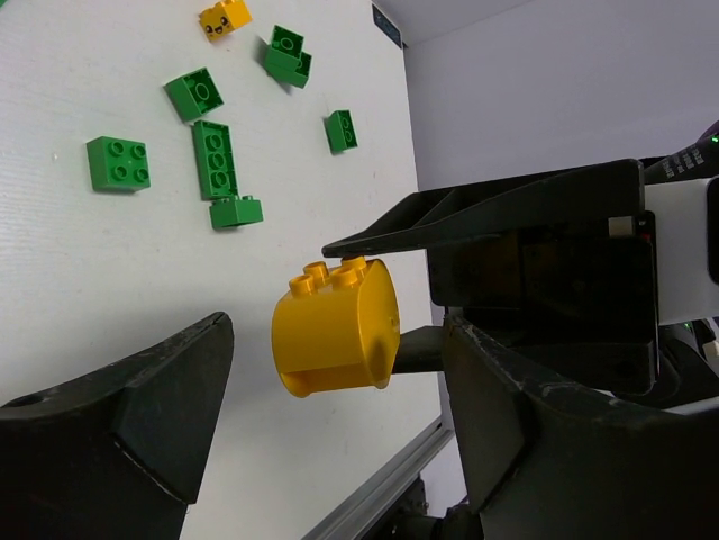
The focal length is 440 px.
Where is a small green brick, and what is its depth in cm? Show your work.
Position in the image: (118, 160)
Edges: (115, 138), (121, 190)
Size in pixels = sqrt((121 - 115)^2 + (190 - 138)^2) = 52 px
Real size ≈ 3.4 cm
Depth = focal length * real size / size in pixels = 440 * 3.4 / 52 = 28.8 cm
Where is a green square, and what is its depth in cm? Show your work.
Position in the image: (228, 213)
Edges: (210, 216), (261, 207)
Size in pixels = sqrt((261 - 210)^2 + (216 - 207)^2) = 52 px
Real size ≈ 4.4 cm
Depth = focal length * real size / size in pixels = 440 * 4.4 / 52 = 37.2 cm
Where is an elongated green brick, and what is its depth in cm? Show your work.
Position in the image: (210, 137)
Edges: (209, 123), (220, 198)
Size in pixels = sqrt((220 - 209)^2 + (198 - 123)^2) = 76 px
Real size ≈ 6.7 cm
Depth = focal length * real size / size in pixels = 440 * 6.7 / 76 = 38.8 cm
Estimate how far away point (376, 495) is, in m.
0.569
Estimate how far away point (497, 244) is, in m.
0.206
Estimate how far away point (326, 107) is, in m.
0.554
